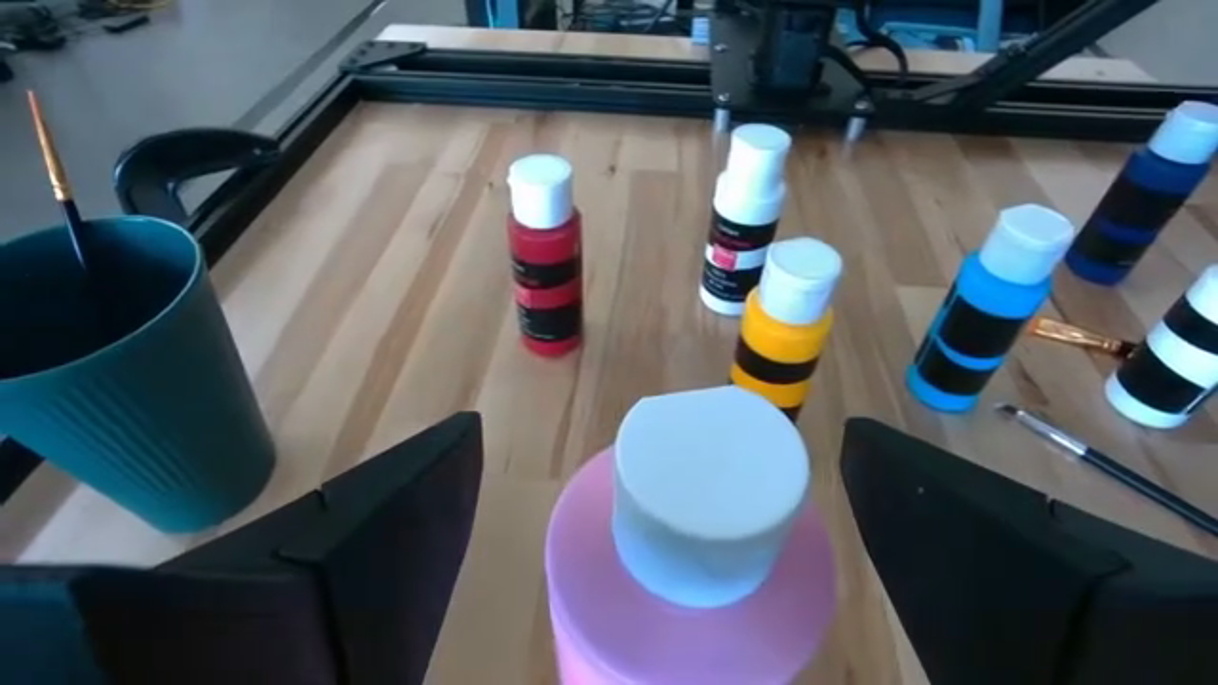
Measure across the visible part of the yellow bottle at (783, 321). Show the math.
True size ~ 3.1 cm
Edges: (747, 309), (826, 337)
Size in the image = sqrt((826 - 747)**2 + (337 - 309)**2) = 84 px
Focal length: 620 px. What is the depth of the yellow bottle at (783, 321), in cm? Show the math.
Depth = focal length * true size / size in the image = 620 * 3.1 / 84 = 22.9 cm
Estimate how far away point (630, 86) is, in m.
0.52
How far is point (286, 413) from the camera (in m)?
0.29
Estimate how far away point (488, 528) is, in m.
0.25
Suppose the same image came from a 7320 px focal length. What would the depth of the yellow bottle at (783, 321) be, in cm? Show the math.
Depth = focal length * true size / size in the image = 7320 * 3.1 / 84 = 270.1 cm
